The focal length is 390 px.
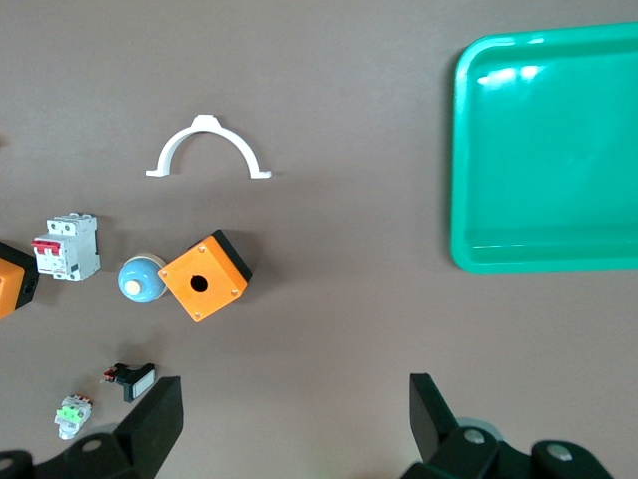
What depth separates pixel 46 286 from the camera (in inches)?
21.54

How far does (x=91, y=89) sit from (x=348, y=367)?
489 mm

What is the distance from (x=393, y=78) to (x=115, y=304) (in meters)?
0.477

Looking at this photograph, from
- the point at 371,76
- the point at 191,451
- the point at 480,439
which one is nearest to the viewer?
the point at 480,439

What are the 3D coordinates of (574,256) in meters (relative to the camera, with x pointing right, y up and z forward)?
(0.306, -0.020, 0.458)

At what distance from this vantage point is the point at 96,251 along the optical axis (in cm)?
52.0

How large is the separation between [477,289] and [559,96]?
0.246m

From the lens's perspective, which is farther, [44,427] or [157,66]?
[44,427]

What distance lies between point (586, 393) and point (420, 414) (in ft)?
1.809

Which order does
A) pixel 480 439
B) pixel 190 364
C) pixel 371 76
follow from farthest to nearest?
pixel 190 364
pixel 371 76
pixel 480 439

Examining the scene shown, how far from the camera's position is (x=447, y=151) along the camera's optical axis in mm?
455

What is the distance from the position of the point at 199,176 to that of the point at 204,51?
0.144m

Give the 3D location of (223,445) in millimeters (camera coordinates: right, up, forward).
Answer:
(-151, -327, 609)

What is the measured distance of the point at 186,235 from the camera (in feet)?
1.670

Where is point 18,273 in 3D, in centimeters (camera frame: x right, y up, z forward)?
(-38.8, -4.4, 49.7)

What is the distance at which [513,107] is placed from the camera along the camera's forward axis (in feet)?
1.429

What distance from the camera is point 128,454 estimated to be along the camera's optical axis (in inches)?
4.32

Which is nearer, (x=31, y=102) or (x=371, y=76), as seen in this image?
(x=371, y=76)

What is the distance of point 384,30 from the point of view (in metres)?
0.422

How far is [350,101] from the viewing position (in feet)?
1.463

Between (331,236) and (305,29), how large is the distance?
0.241m

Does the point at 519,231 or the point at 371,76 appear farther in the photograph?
the point at 519,231

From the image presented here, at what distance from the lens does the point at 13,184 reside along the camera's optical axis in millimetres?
506
